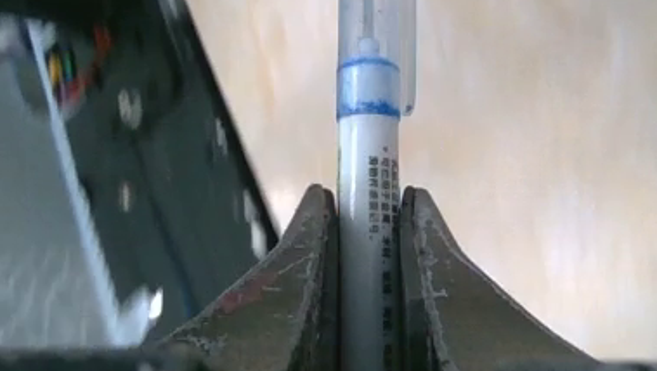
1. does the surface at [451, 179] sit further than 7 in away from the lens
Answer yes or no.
yes
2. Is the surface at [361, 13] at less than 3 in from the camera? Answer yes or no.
no
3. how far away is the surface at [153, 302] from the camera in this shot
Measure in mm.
427 mm
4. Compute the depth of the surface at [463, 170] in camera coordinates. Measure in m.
0.314 m
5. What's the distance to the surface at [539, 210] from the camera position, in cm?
29.3 cm
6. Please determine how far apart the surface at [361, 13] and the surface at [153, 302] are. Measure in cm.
31.9 cm
